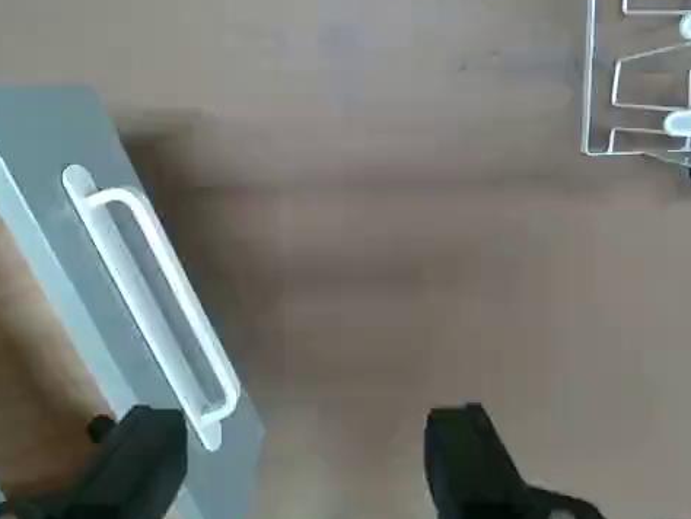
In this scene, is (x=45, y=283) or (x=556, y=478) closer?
(x=45, y=283)

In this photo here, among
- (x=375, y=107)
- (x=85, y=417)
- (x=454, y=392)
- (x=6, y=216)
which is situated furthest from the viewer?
(x=454, y=392)

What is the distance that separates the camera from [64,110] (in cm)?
35.7

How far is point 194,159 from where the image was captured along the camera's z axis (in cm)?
59.0

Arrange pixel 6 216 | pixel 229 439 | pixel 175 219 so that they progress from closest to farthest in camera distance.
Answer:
pixel 6 216 < pixel 229 439 < pixel 175 219

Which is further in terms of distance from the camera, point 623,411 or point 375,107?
point 623,411

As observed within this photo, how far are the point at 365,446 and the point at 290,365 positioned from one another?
0.464ft

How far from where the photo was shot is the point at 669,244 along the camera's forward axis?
608 mm

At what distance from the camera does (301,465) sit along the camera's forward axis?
709 mm

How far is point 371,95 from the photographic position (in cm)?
56.5

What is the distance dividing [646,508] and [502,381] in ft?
0.878

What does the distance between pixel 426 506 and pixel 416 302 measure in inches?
11.03

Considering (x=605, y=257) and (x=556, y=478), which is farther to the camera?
(x=556, y=478)

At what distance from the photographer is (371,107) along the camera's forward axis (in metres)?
0.569

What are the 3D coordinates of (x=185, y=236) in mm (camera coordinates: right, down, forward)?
(-175, -25, 617)

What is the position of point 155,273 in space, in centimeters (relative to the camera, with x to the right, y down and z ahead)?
(-12.9, 0.9, 38.2)

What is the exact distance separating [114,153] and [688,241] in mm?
579

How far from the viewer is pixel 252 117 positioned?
574 mm

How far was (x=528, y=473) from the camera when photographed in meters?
0.705

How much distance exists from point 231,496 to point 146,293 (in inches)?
6.01

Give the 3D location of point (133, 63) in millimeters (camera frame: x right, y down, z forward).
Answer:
(-214, -198, 560)

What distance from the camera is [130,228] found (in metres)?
0.373

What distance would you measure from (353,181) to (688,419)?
1.621ft
